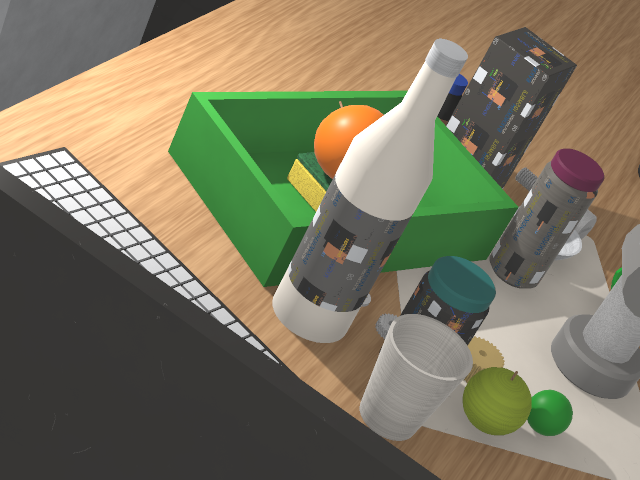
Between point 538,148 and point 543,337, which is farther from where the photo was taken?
point 538,148

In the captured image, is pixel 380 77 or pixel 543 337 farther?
pixel 380 77

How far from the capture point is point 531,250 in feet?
4.527

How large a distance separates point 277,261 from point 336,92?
0.272 meters

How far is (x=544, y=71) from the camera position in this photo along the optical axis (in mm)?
1389

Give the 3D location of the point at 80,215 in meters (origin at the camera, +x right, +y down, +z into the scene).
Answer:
(-0.214, -0.022, 1.193)

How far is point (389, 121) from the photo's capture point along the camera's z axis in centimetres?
110.8

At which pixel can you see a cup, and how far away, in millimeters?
(408, 387), 1107 millimeters

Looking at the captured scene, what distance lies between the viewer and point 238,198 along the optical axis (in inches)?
49.82

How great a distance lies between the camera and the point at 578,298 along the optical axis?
57.02 inches

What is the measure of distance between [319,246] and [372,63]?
569 millimetres

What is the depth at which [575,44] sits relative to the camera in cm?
199.0

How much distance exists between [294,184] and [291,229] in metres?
0.186

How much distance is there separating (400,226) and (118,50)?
170.1cm

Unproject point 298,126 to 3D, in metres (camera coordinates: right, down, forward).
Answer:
(-0.023, -0.121, 1.417)

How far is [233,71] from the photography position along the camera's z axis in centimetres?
153.0

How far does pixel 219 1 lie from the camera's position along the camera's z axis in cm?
333.7

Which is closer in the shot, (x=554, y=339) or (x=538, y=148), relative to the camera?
(x=554, y=339)

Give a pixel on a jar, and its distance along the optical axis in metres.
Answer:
[546,218], 1.357 metres
